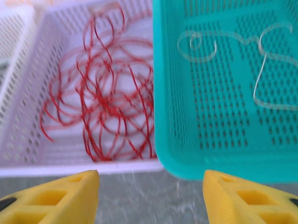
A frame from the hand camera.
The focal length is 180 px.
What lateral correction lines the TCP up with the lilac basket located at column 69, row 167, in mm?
99 millimeters to the left
